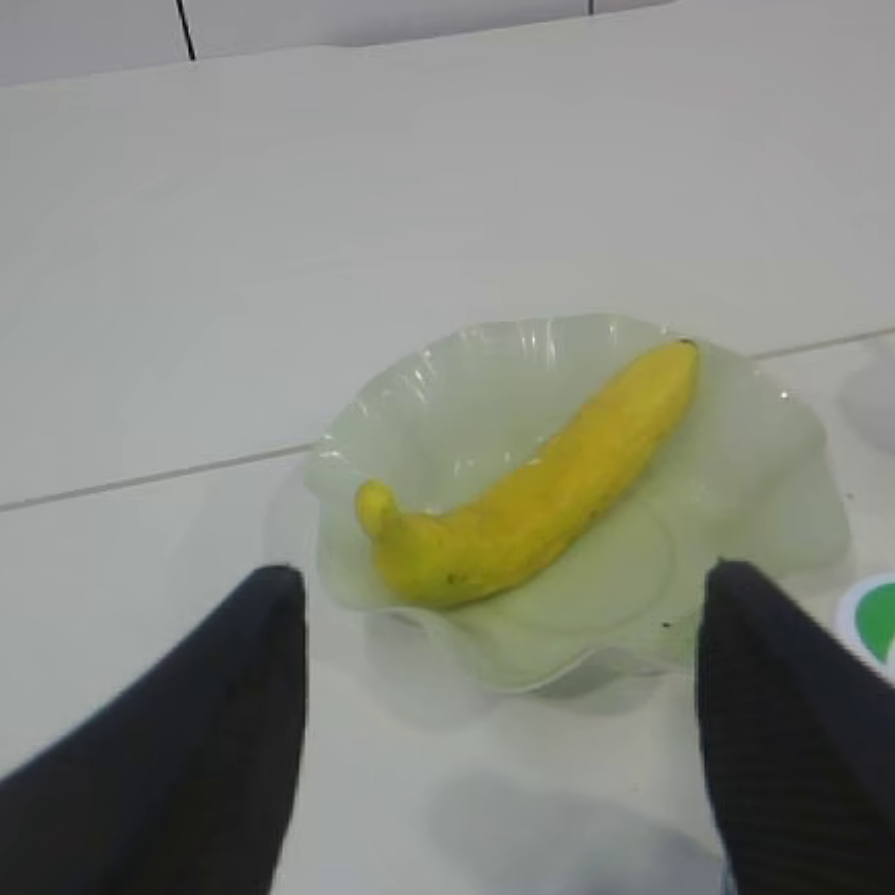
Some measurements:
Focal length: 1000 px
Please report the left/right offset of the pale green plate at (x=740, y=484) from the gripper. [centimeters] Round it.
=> 11 cm to the right, approximately.
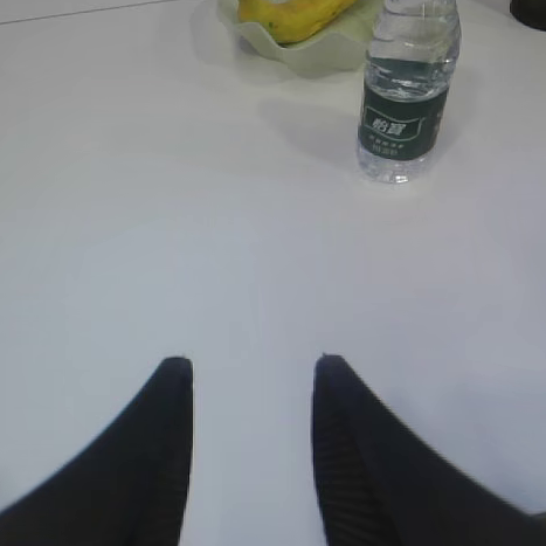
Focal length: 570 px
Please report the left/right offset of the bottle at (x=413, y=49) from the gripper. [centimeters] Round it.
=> 10 cm to the right, approximately.
